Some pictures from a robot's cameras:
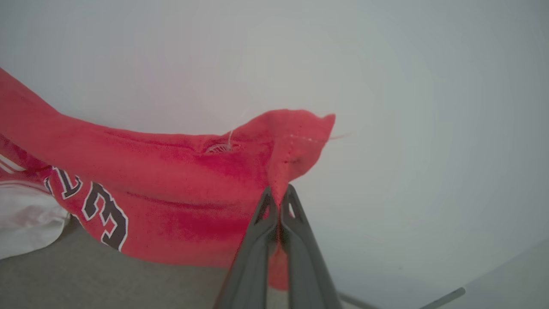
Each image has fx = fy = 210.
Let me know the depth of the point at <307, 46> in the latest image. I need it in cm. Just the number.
28.2
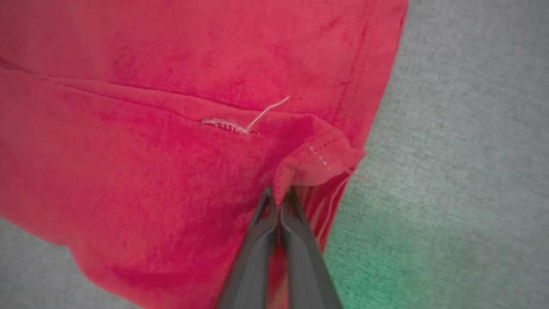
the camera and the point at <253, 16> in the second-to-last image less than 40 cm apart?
yes
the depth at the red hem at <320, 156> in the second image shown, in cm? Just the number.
9.4
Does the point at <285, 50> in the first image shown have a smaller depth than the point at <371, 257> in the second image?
no
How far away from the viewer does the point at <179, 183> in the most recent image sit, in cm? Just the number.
10.7
